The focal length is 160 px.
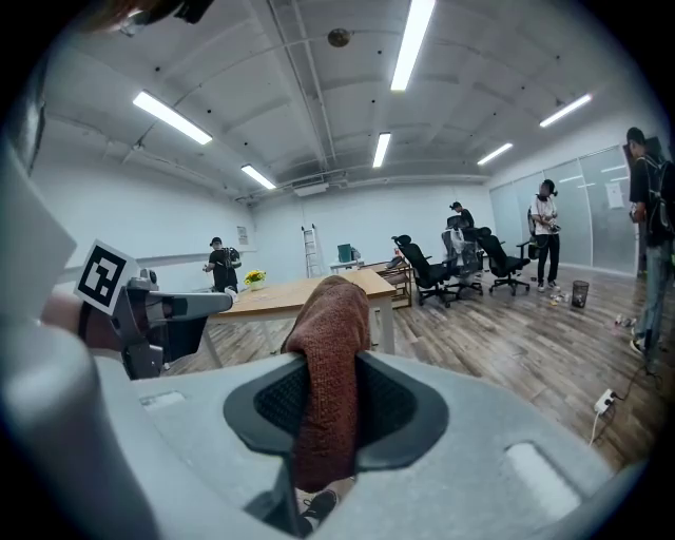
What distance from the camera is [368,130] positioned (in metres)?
2.919

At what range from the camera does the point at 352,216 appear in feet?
15.173

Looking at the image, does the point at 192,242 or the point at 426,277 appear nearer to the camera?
the point at 426,277

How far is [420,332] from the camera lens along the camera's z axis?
4.938 ft

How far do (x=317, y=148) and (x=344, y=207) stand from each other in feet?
6.326

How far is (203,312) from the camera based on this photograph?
0.154 metres

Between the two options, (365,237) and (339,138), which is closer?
(339,138)

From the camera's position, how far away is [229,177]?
315.9 centimetres

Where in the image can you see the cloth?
(328,370)

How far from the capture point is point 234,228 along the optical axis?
396.3 centimetres

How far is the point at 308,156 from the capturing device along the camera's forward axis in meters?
3.421

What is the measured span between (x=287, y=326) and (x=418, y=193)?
507.6 centimetres

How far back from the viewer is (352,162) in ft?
13.613

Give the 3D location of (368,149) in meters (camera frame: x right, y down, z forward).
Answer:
(0.782, -3.353, 3.675)

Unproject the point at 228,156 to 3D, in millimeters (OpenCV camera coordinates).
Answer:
(-2303, -2391, 2459)

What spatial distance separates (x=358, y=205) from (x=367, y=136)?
75.38 inches

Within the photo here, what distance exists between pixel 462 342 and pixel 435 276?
982 millimetres
